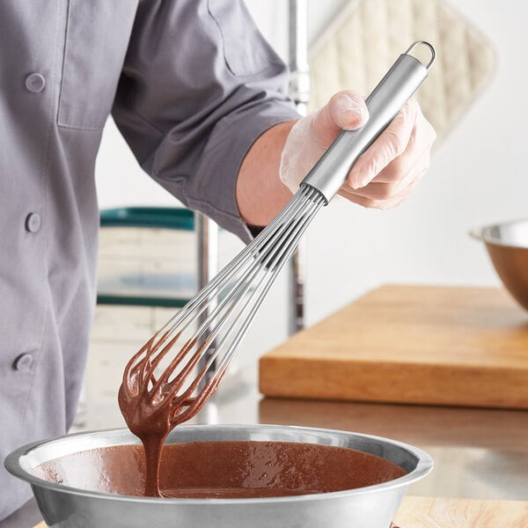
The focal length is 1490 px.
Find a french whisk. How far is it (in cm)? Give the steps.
Pixel: (249, 276)
Opposite edges: (130, 427), (429, 44)
Apparent span = √((429 − 130)² + (427 − 44)²) = 486 px
Physical span ≈ 33.6 cm
Distance = focal length × physical span / apparent span = 1490 × 33.6 / 486 = 103.0 cm
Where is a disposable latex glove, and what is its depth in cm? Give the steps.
Pixel: (375, 163)
Opposite edges: (285, 143), (428, 157)
Apparent span = √((428 − 285)² + (157 − 143)²) = 144 px
Physical span ≈ 12.0 cm
Distance = focal length × physical span / apparent span = 1490 × 12.0 / 144 = 124.2 cm
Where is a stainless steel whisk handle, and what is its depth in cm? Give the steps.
Pixel: (375, 125)
Opposite edges: (317, 188), (429, 44)
Apparent span = √((429 − 317)² + (188 − 44)²) = 182 px
Physical span ≈ 13.5 cm
Distance = focal length × physical span / apparent span = 1490 × 13.5 / 182 = 110.5 cm
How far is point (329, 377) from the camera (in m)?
1.624
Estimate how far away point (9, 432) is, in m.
1.384
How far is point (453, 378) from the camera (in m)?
1.602
